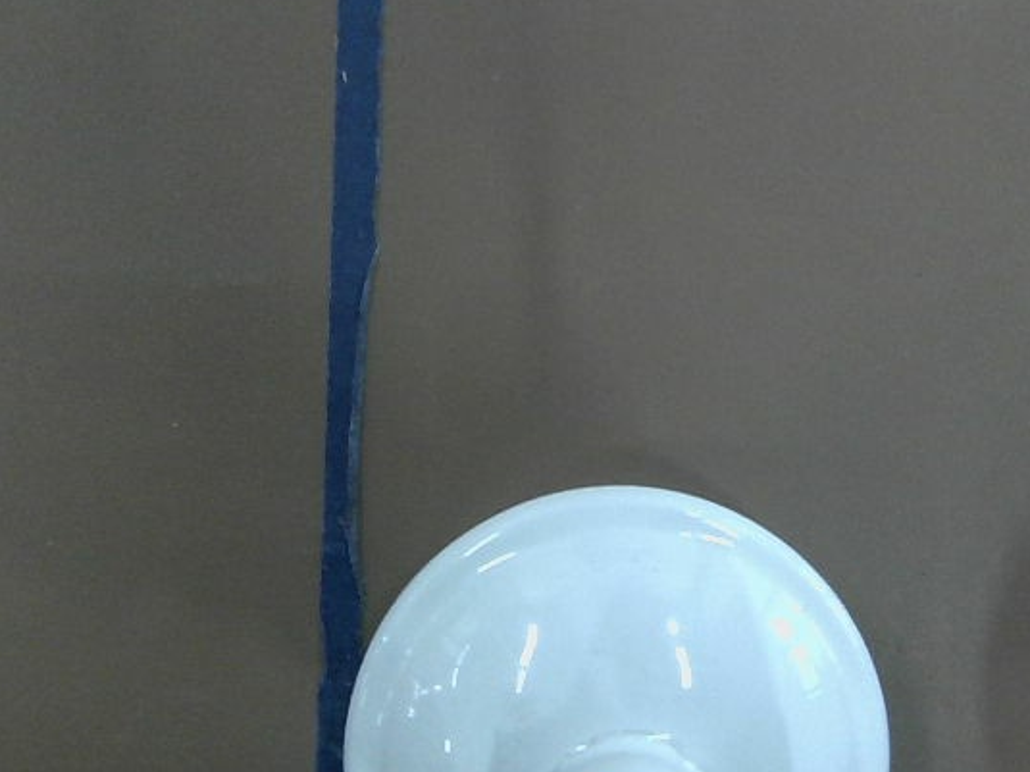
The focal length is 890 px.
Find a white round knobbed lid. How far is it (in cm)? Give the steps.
Location: (615, 643)
Edges: (372, 646), (863, 646)
Apparent size = 863 − 372 = 491 px
True size ≈ 9.9 cm
Distance from the camera = focal length × true size ÷ apparent size = 890 × 9.9 ÷ 491 = 17.9 cm
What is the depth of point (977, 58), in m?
0.19
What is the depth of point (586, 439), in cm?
19.2
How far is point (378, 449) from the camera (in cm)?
19.2
